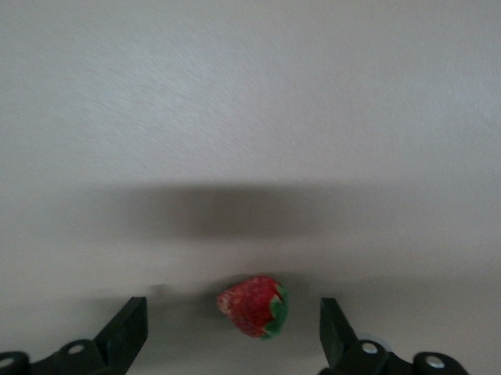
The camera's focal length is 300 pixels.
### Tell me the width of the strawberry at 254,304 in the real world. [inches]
Approx. 1.2 inches

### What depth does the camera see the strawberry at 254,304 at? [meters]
Approx. 0.151 meters

